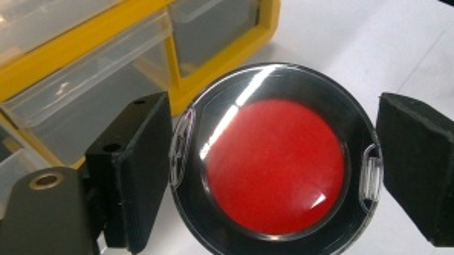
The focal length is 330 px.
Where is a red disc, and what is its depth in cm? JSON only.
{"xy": [272, 151], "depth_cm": 9.0}
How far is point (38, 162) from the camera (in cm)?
17.6
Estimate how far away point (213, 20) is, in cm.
29.1
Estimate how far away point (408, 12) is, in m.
0.428
